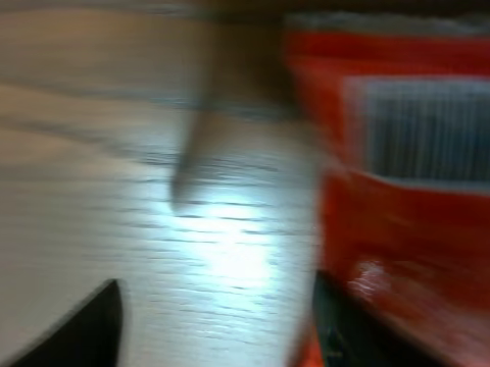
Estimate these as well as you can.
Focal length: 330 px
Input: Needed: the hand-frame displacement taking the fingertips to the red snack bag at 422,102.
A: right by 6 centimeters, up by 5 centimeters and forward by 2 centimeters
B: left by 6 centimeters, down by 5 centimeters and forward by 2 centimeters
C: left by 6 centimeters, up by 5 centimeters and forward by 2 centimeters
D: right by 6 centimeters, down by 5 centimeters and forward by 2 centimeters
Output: A: right by 6 centimeters, up by 5 centimeters and forward by 2 centimeters
